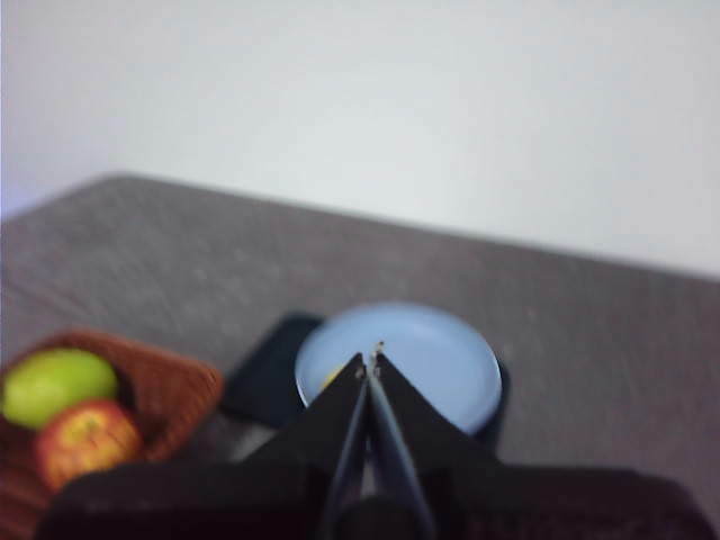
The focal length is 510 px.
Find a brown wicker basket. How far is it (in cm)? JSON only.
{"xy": [171, 390], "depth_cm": 46.5}
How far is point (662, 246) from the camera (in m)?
0.723
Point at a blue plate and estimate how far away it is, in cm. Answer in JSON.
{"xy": [443, 357], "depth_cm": 53.7}
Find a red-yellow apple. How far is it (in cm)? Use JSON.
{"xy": [93, 435], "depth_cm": 36.7}
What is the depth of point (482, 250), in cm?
76.3
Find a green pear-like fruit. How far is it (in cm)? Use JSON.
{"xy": [53, 379], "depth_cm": 41.6}
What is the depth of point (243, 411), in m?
0.482
